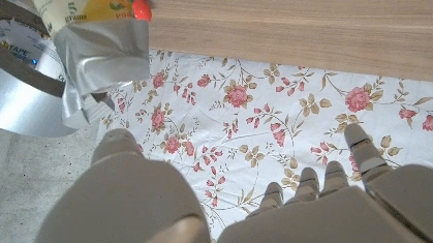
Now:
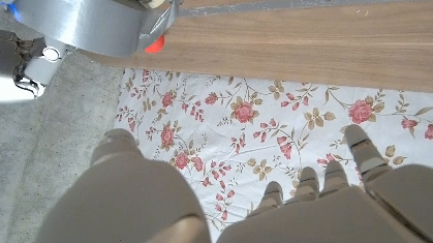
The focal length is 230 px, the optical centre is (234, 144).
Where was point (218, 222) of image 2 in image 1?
[208, 209]
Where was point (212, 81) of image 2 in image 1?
[205, 62]
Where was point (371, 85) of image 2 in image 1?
[371, 71]
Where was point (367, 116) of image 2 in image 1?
[364, 104]
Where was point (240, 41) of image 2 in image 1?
[233, 19]
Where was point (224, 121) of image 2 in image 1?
[217, 105]
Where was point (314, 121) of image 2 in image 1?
[309, 108]
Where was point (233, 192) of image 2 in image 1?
[223, 179]
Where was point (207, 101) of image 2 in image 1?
[199, 84]
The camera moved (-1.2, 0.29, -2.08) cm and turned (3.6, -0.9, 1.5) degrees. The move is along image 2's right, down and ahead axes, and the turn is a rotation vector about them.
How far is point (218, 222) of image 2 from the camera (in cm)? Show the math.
Match in image 1: (208, 209)
Lens distortion: small, but non-square pixels can throw off triangulation
Estimated depth ≈ 62.5 cm
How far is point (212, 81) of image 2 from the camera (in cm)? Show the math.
Match in image 1: (205, 62)
Lens distortion: small, but non-square pixels can throw off triangulation
Estimated depth ≈ 71.3 cm
